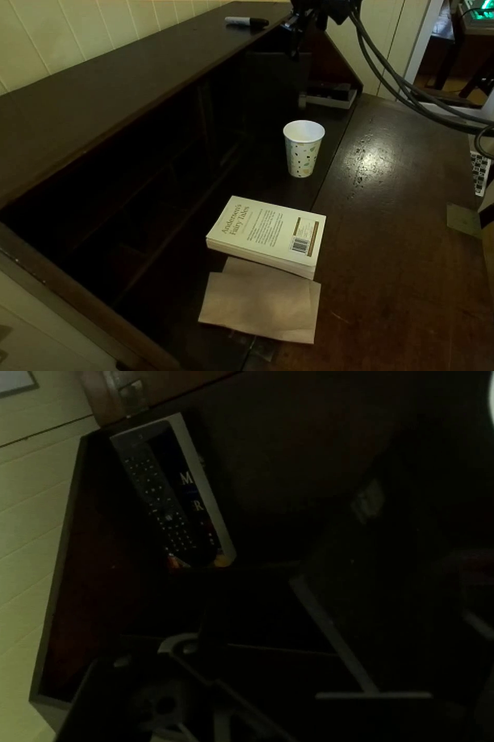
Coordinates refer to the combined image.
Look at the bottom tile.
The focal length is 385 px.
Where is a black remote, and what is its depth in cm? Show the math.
Position in the image: (161, 492)
Opposite edges: (145, 424), (209, 566)
Apparent size = √((209 − 145)² + (566 − 424)²) = 156 px
Physical size ≈ 18.5 cm
Distance from the camera = focal length × physical size / apparent size = 385 × 18.5 / 156 = 45.7 cm
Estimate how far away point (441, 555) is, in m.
0.36
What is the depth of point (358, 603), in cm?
22.2
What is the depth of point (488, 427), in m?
0.32
